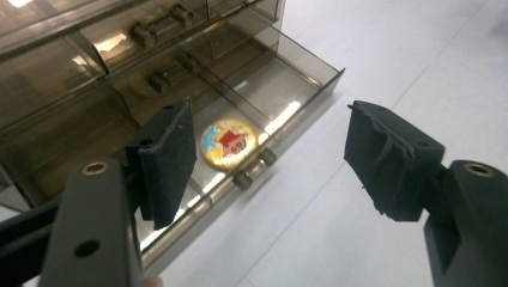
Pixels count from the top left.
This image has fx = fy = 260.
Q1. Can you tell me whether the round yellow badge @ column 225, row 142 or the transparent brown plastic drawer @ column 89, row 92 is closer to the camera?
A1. the transparent brown plastic drawer

